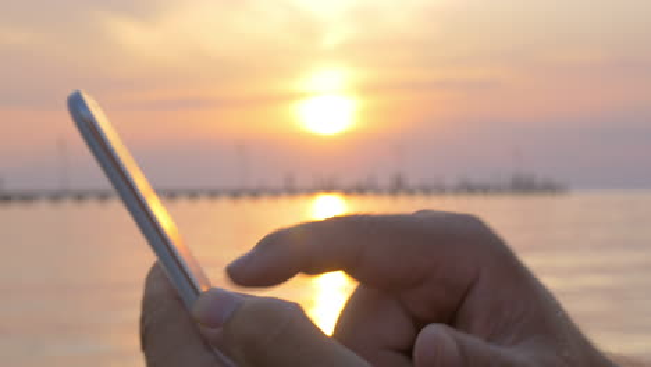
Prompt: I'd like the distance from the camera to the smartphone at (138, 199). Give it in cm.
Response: 51.1 cm.

